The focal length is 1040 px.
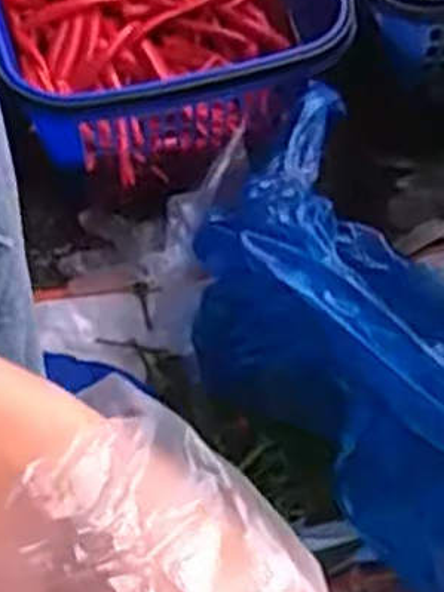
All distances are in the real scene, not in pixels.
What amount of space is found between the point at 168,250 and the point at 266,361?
9.5 cm

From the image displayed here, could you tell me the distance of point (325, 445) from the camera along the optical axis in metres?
0.660

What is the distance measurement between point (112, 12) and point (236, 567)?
1.899 feet

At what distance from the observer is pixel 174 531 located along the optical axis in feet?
0.735

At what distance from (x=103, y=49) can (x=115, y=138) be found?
67 mm

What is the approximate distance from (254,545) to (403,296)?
1.230ft

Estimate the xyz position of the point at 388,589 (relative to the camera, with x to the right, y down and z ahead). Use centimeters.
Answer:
(10.2, 17.9, 63.7)

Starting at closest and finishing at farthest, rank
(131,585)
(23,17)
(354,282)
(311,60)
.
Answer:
(131,585), (354,282), (311,60), (23,17)

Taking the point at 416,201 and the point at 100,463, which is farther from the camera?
the point at 416,201

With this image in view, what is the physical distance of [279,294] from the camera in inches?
25.03

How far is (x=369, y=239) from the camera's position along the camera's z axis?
59.5 centimetres

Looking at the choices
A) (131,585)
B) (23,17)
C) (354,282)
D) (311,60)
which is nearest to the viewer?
(131,585)

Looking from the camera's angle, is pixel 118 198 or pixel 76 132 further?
pixel 118 198

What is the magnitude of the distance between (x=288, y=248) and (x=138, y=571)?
365 mm

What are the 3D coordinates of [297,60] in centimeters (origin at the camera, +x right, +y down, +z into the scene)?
(4.7, -14.5, 63.6)

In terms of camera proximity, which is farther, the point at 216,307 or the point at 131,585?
the point at 216,307

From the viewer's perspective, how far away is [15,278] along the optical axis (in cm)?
33.7

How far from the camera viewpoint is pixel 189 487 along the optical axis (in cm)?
23.3

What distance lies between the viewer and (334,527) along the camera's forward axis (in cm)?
64.7

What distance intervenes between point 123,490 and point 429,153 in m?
0.622

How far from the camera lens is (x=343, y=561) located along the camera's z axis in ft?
2.122

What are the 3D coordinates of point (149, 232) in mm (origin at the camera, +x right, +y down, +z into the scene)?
(-50, -44, 719)

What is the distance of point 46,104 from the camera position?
0.626 meters
